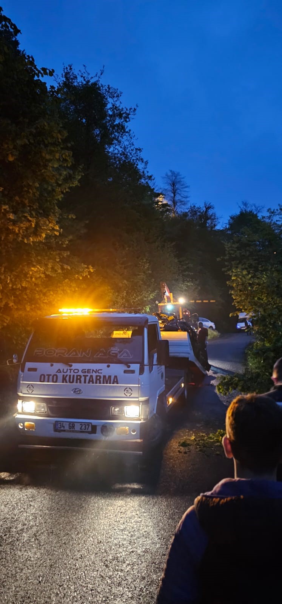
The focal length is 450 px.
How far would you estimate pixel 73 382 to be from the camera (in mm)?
6242

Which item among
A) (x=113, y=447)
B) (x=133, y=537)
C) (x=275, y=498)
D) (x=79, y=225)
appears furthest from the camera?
(x=79, y=225)

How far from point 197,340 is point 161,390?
740 cm

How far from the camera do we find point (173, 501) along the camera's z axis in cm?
502

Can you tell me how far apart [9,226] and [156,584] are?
5848mm

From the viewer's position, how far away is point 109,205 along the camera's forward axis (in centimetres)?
2109

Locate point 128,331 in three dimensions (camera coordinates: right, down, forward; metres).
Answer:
(-0.20, 0.46, 6.88)

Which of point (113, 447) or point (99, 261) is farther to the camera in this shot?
point (99, 261)

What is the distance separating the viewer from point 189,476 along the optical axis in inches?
232

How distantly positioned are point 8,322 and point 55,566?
247 inches

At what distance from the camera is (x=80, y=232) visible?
16953 mm

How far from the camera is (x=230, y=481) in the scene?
1598 mm

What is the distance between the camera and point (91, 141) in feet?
68.4

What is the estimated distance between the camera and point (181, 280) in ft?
160

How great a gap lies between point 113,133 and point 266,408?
22026 mm

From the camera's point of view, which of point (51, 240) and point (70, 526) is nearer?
point (70, 526)

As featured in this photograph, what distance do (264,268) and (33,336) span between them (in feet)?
24.8

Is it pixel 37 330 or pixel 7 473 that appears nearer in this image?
pixel 7 473

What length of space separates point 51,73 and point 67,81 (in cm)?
1503

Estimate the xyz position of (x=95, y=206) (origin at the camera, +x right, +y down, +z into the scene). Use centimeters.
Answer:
(-210, -439, 2050)

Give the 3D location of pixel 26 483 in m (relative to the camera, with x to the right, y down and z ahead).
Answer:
(-1.43, 2.27, 5.58)

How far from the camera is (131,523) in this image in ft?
14.6

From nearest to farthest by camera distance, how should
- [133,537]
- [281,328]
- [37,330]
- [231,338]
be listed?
1. [133,537]
2. [37,330]
3. [281,328]
4. [231,338]
